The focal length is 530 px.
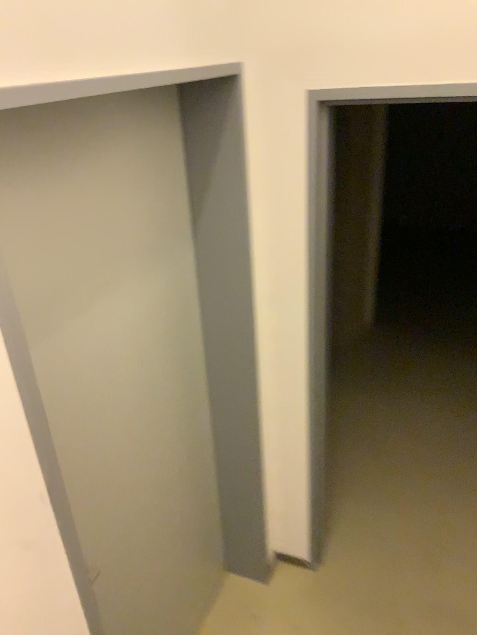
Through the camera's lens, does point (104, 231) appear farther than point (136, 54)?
Yes

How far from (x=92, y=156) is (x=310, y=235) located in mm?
791

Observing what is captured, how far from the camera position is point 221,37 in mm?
1425

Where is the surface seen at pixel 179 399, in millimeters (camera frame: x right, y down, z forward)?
(-199, 303, 1810)

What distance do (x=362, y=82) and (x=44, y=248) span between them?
98 centimetres

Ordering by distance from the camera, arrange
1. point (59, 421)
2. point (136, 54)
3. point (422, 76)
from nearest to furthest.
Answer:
point (136, 54), point (59, 421), point (422, 76)

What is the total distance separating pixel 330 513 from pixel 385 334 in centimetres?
196

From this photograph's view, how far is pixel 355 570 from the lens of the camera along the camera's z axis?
2.42 m

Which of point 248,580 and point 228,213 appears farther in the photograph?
point 248,580

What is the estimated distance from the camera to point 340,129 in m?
3.50

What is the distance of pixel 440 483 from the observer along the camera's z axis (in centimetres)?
288

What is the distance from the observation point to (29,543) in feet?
3.00

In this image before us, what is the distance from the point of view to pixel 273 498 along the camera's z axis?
2.33 m

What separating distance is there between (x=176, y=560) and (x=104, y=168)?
1.41 meters

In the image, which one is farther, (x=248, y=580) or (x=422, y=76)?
(x=248, y=580)

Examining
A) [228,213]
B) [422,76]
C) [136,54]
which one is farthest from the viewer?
[228,213]

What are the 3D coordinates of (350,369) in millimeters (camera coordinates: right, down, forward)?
(824, 431, 3883)

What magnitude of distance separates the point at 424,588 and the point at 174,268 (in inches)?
71.1

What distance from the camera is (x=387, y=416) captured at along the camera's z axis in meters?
3.43

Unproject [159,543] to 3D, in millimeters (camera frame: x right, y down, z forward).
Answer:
(-264, 786, 1794)

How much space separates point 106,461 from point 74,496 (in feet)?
0.40

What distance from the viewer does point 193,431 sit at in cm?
194

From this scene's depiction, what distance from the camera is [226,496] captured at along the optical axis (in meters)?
2.22
